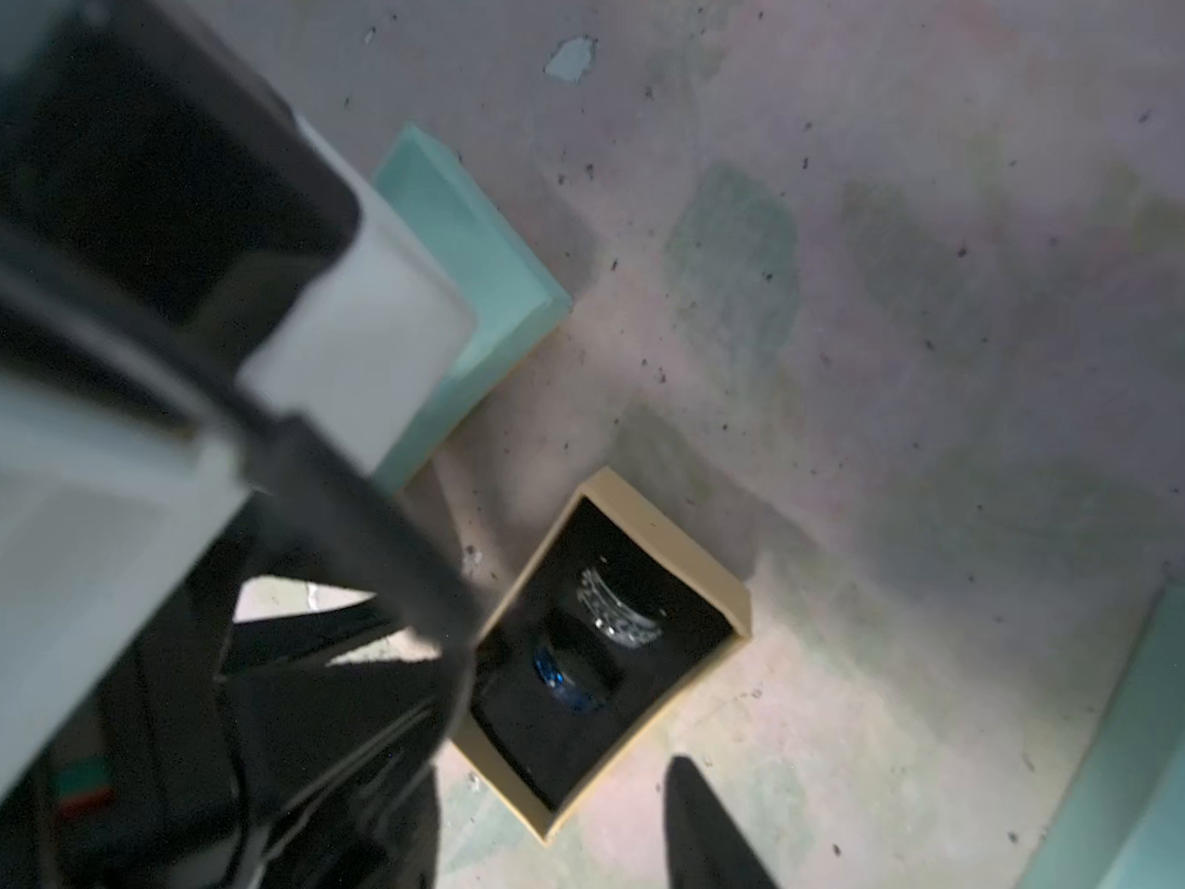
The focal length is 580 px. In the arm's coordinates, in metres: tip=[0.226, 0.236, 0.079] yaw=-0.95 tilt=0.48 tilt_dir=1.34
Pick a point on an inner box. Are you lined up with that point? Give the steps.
Inner box: at (586, 665)
Spot straight below the gripper: (614, 632)
Gap right in the picture ≈ -0.008 m
Gap up in the picture ≈ -0.011 m
Picture right, in the arm's axes = (cos(yaw), sin(yaw)) = (cos(-0.95), sin(-0.95)) = (0.582, -0.813)
Picture up, in the arm's axes = (-sin(yaw), cos(yaw)) = (0.813, 0.582)
Move = gap right × picture right + gap up × picture up = -0.008 × (0.582, -0.813) + (-0.011) × (0.813, 0.582) = (-0.014, 0.000) m
New position = tip + move = (0.226, 0.236) + (-0.014, 0.000) = (0.212, 0.236) m
Length of the move = √((-0.014)² + 0.000²) = 0.014 m
Lined up (within 0.02 m)? 0.014 < 0.02, so yes
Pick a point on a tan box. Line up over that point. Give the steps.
Tan box: at (666, 544)
Spot straight below the gripper: (614, 632)
Gap right in the picture ≈ 0.013 m
Gap up in the picture ≈ 0.025 m
Picture right, in the arm's axes = (cos(yaw), sin(yaw)) = (cos(-0.95), sin(-0.95)) = (0.582, -0.813)
Picture up, in the arm's axes = (-sin(yaw), cos(yaw)) = (0.813, 0.582)
Move = gap right × picture right + gap up × picture up = 0.013 × (0.582, -0.813) + 0.025 × (0.813, 0.582) = (0.028, 0.004) m
New position = tip + move = (0.226, 0.236) + (0.028, 0.004) = (0.254, 0.240) m
Length of the move = √(0.028² + 0.004²) = 0.028 m
Lined up already (within 0.02 m)? 0.028 ≥ 0.02, so no
